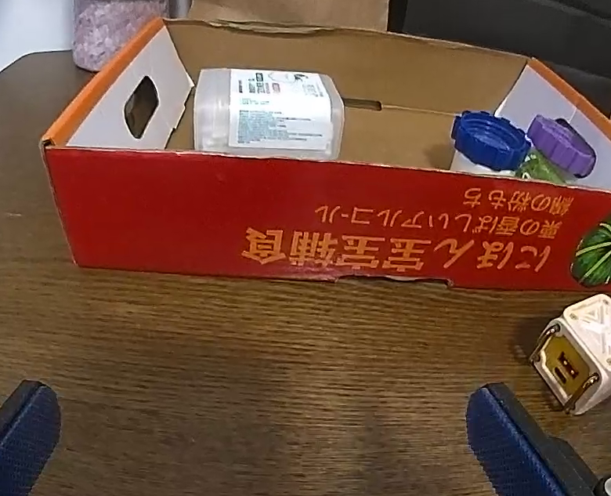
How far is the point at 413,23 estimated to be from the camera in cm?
40.0

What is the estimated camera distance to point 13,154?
302 millimetres

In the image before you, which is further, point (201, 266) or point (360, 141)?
point (360, 141)

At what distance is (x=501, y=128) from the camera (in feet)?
0.996

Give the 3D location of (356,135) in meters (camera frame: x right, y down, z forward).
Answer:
(0.039, -0.084, 0.358)

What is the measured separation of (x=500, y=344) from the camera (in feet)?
0.704

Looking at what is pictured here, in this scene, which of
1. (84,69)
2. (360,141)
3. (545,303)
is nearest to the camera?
(545,303)

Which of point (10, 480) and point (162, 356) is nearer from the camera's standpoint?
point (10, 480)

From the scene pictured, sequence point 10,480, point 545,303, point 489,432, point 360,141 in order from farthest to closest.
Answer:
point 360,141 > point 545,303 > point 489,432 > point 10,480

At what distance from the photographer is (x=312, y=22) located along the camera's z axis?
0.431 meters

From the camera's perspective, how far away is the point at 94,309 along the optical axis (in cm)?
20.6

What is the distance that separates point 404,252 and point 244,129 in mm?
107

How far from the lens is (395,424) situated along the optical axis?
0.584 feet

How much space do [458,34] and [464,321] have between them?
0.303m

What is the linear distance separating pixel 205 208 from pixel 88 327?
0.075 m

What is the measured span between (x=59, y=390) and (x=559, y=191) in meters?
0.230

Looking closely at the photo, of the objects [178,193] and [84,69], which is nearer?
[178,193]

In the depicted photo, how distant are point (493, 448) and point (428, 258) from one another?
0.137 metres

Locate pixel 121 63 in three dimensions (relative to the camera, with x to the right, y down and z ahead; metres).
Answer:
(-0.110, -0.112, 0.261)

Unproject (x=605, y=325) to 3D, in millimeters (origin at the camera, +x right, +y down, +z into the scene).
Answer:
(135, 34, 184)

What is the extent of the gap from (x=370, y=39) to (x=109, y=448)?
346 millimetres

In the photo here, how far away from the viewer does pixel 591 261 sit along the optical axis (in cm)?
23.0

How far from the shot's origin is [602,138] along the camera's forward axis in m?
0.281
